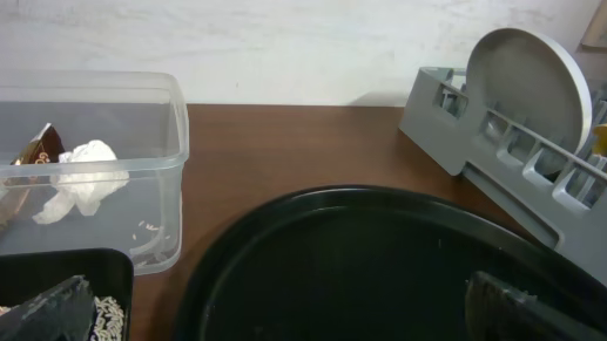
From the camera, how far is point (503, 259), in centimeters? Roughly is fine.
39 centimeters.
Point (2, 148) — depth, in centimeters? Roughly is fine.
39 centimeters.
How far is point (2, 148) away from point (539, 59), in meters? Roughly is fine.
0.59 meters.
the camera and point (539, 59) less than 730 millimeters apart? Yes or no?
Yes.
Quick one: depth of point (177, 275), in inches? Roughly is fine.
12 inches.
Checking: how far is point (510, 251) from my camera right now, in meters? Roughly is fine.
0.40 meters.
